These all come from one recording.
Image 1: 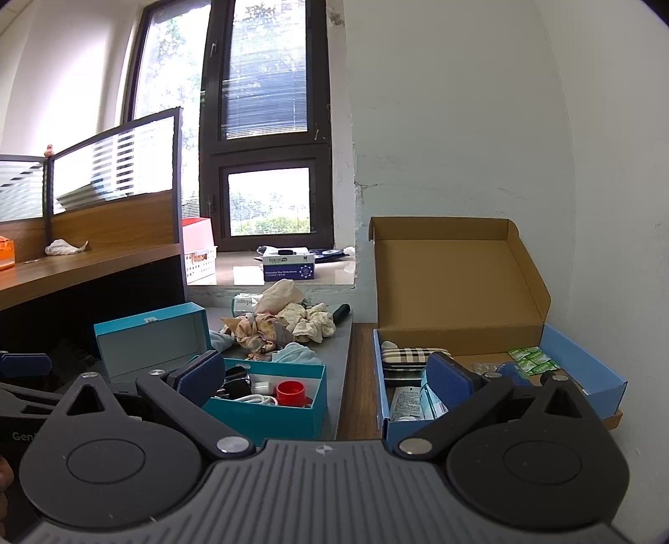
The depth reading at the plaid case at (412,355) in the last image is forty-two centimetres.
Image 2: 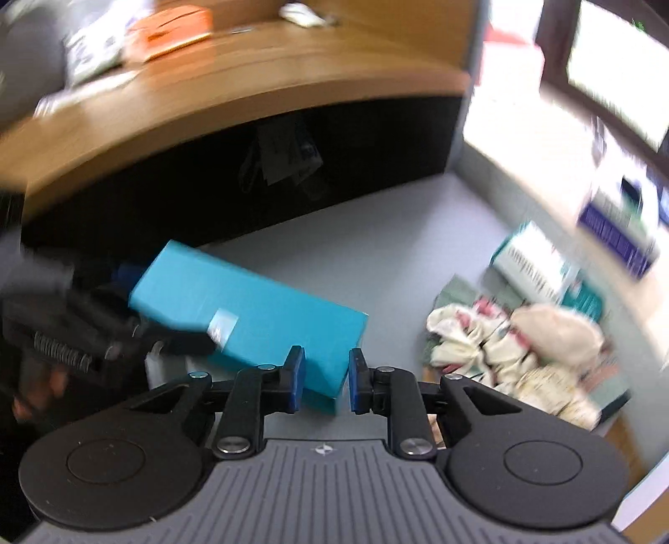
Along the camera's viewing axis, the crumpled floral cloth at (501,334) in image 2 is twenty-four centimetres out.
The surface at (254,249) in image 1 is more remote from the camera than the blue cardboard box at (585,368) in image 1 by one hundred thirty-four centimetres.
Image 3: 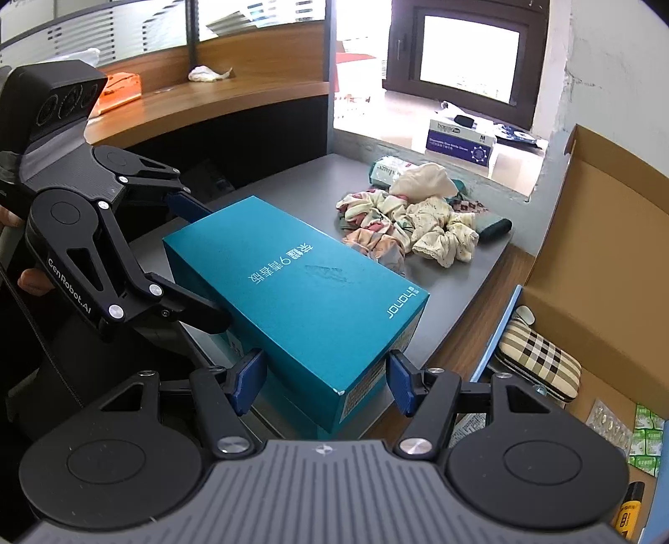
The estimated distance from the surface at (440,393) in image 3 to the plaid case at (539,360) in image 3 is twenty-four centimetres.
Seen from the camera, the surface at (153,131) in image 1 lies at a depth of sixty-five centimetres.
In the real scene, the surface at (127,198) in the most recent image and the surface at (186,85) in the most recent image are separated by seventy-six centimetres, point to point.
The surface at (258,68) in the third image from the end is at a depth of one hundred forty-seven centimetres.
